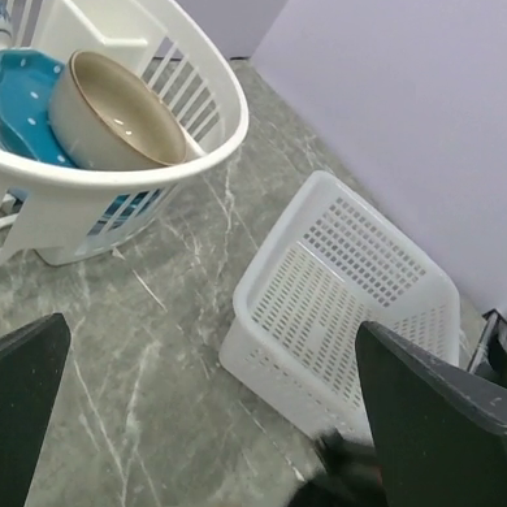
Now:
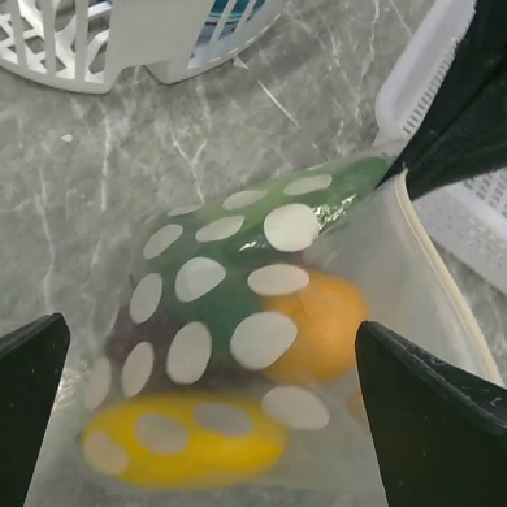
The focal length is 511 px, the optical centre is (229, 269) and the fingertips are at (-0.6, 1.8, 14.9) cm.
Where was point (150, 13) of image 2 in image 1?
[55, 210]
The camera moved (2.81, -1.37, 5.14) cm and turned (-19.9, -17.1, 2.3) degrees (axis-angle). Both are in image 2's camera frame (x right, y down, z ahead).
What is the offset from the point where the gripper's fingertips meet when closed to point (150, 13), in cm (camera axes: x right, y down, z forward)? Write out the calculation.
Same point in image 1: (55, 210)
Lens distortion: small
Without the rotation = (55, 210) rotated by (19.9, 17.1, -2.3) degrees = (200, 27)
Parallax in x = 200 - 150 = 50 px
Pixels from centre = 200 - 229 = -29 px
Depth = (focal length * move right - pixels from centre * move ahead) / parallax = (511 * 2.81 - (-29) * 5.14) / 50 = (1435.91 - (-149.06)) / 50 = 1584.97 / 50 = 31.7 cm
Right of the camera ≈ -5.0 cm
Down from the camera ≈ -16.0 cm
Offset = (right, down, depth) - fingertips = (-5.0, -16.0, 31.7) - (-0.6, 1.8, 14.9) = (-4.4, -17.8, 16.8) cm
If I closed now, would that point be between the fingertips? no
